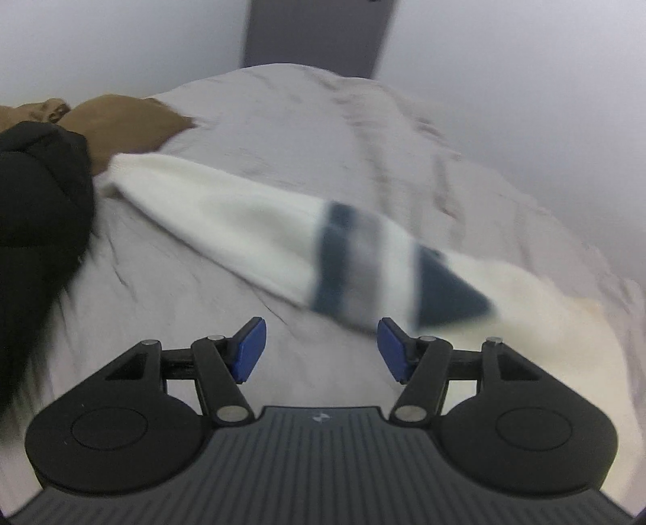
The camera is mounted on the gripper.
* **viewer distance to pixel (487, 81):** 79 cm
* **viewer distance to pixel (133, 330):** 25 cm
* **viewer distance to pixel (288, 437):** 5 cm
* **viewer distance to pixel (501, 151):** 90 cm
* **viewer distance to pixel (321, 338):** 29 cm
